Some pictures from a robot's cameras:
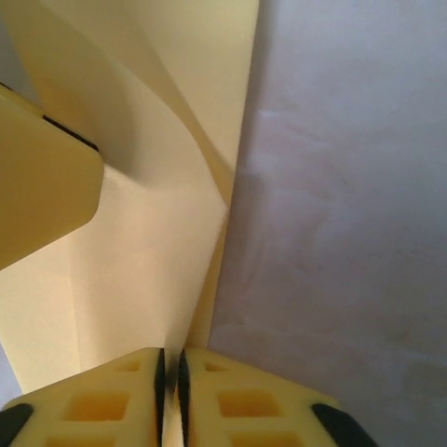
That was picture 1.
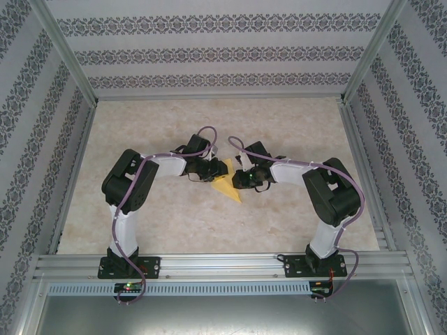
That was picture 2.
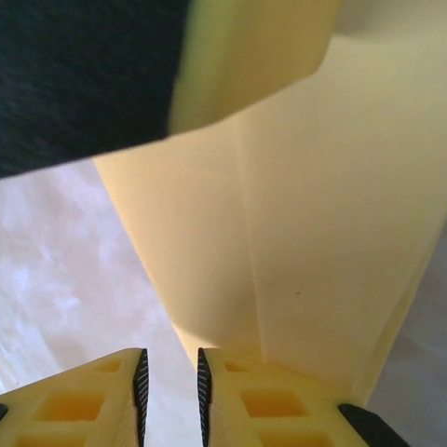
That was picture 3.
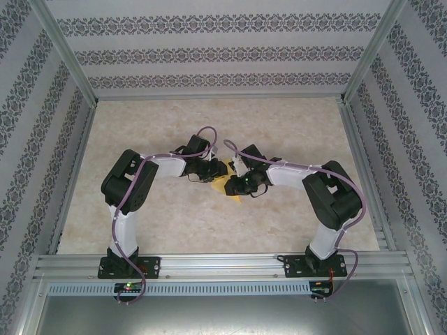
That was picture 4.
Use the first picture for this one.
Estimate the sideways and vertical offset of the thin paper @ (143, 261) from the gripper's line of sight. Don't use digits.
Left: one centimetre, up: two centimetres
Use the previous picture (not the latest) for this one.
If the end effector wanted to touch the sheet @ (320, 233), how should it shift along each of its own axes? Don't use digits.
Right: three centimetres, up: four centimetres, forward: zero centimetres
